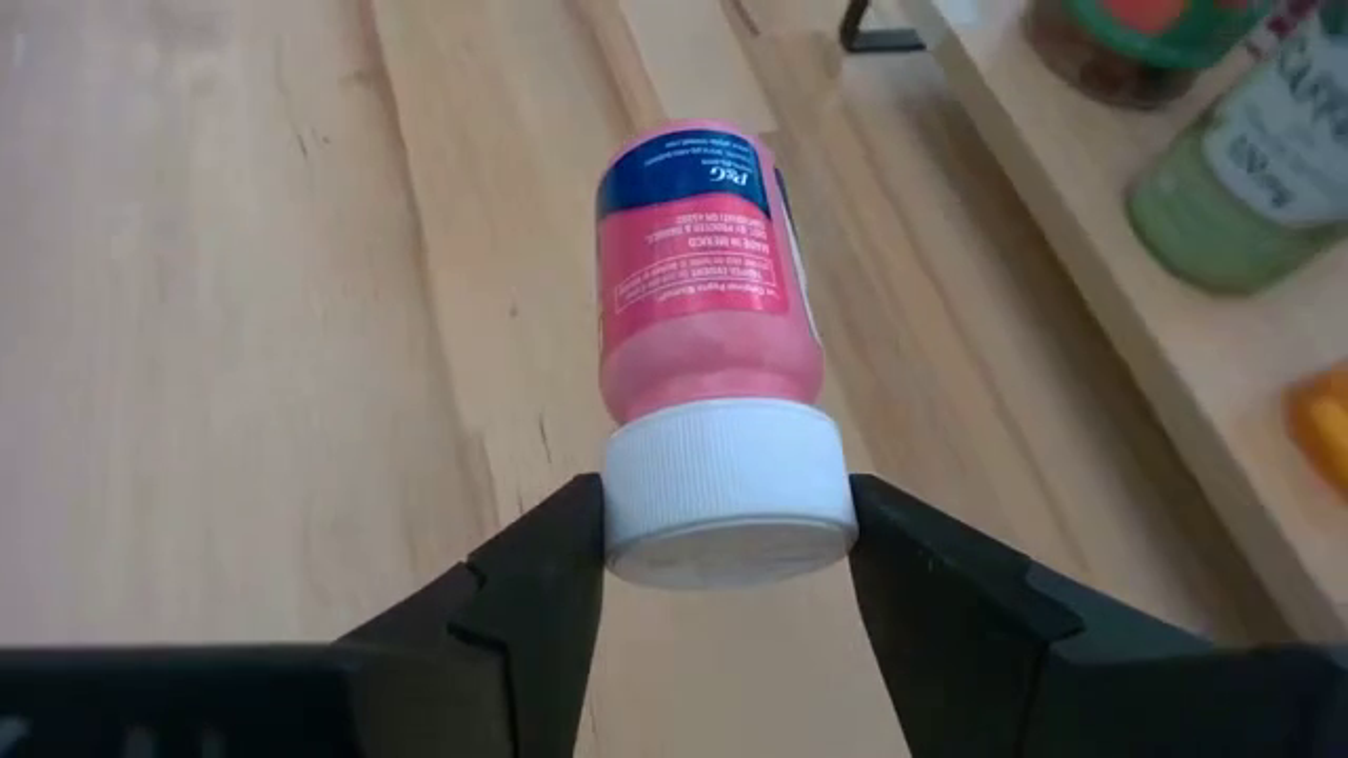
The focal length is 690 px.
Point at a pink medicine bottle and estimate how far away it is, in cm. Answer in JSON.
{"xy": [727, 493], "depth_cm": 8.6}
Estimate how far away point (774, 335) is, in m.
0.100
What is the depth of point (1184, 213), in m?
0.181
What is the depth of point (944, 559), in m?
0.075
